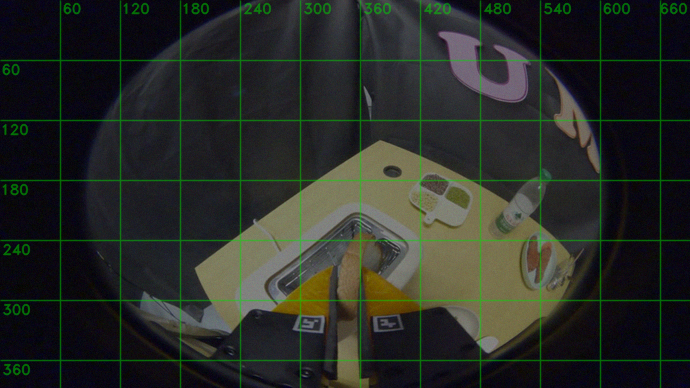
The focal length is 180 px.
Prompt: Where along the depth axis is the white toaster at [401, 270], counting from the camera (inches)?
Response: 6.0 in

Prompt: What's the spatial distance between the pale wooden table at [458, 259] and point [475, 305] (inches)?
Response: 5.3 in

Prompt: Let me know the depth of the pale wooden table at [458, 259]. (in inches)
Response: 12.2 in

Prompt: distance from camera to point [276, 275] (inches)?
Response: 6.3 in

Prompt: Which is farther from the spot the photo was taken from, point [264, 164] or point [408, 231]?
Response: point [264, 164]

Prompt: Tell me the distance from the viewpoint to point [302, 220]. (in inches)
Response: 16.0 in

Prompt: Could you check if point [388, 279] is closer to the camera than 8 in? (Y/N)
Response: Y

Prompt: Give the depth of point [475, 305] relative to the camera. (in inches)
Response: 8.9 in

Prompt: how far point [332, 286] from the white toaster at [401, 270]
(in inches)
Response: 3.1 in

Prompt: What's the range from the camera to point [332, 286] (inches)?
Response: 4.2 in

